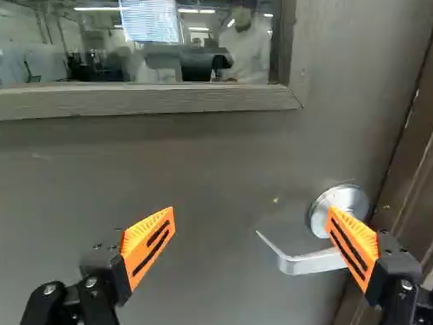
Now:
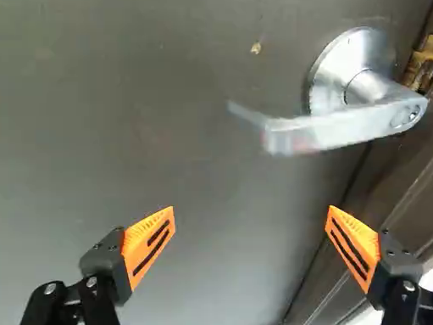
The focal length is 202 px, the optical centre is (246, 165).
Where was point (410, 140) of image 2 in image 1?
hidden
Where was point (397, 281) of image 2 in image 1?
on the gripper
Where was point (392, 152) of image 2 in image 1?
hidden
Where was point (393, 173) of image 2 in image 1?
hidden
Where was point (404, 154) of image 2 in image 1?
hidden
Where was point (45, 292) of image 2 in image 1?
on the gripper
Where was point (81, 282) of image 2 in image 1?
on the gripper
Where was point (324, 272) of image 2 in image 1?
out of view
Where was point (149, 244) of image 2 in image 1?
on the gripper
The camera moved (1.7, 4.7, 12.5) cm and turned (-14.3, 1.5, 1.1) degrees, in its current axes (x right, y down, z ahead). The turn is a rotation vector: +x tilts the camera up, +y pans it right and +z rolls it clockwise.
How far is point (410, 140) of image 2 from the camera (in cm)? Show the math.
Match in image 1: hidden, so can't triangulate
Depth ≈ 19.9 cm
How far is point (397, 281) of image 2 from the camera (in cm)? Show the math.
Match in image 1: it moves with the camera, so can't triangulate
Depth ≈ 10.6 cm
